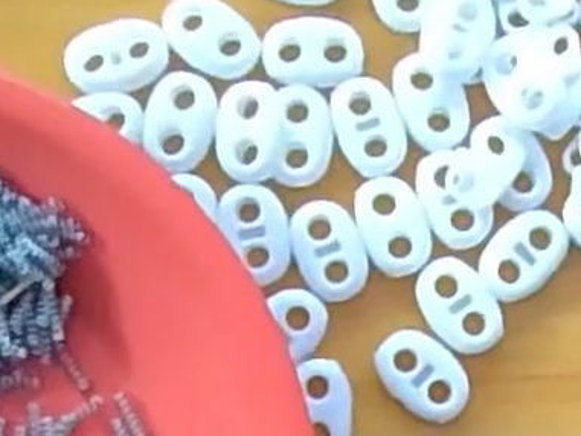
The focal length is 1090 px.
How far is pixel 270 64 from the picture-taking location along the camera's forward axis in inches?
9.87

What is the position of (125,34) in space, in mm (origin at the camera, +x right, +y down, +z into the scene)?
(-35, -40, 254)

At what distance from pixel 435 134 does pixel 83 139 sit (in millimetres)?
75

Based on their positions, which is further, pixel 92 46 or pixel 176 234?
pixel 92 46

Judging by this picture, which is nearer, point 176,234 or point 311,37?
point 176,234

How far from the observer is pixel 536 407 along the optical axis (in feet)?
0.776

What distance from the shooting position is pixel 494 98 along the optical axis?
9.50 inches

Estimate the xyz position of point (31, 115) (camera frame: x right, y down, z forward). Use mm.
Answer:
(-51, -20, 231)

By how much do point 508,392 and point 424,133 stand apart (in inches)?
2.40

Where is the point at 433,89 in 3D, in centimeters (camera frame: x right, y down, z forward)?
(3.2, -2.9, 24.5)

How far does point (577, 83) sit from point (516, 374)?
0.217ft

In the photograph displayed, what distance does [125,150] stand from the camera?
0.230 meters

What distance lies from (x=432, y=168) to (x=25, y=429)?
0.104 meters

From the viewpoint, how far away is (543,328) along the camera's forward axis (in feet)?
0.781

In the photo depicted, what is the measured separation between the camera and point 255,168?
0.805ft

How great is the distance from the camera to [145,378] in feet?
0.795

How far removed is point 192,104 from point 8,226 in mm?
47

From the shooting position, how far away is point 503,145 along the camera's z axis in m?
0.240

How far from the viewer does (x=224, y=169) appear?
247mm
